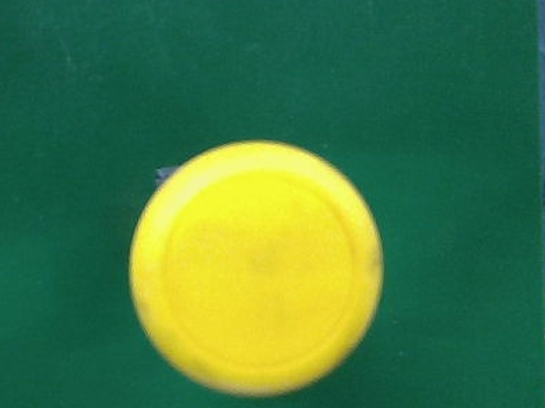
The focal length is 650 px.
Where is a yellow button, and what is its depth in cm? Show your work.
Position in the image: (256, 253)
Opposite edges: (256, 141), (256, 394)
Size in pixels = 394 − 141 = 253 px
Real size ≈ 5.1 cm
Distance from the camera = focal length × real size / size in pixels = 650 × 5.1 / 253 = 13.1 cm
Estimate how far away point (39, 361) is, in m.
0.171
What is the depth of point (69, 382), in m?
0.171
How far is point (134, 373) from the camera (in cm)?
17.2
